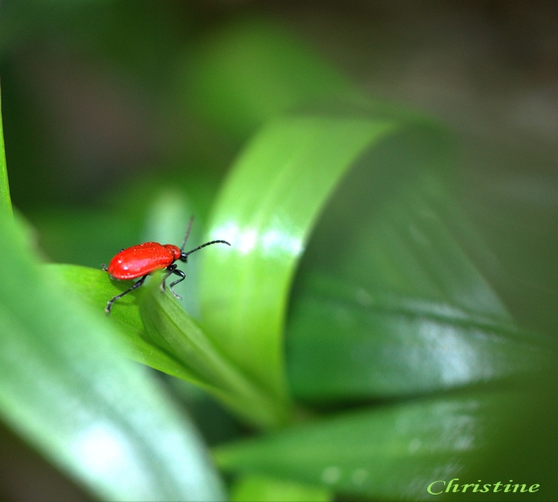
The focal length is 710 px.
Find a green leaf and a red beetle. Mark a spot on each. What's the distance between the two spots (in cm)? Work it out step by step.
Green leaf: at (271, 233), depth: about 5.9 cm
Red beetle: at (151, 263), depth: about 6.0 cm
Difference across the image: about 1.1 cm
Depth difference = 6.0 - 5.9 = 0.1 cm
Straight-line distance = sqrt(difference across the image^2 + depth difference^2) = sqrt(1.1^2 + 0.1^2) = 1.1 cm
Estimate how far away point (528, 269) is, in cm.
6.1
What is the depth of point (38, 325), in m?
0.039
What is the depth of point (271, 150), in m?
0.064
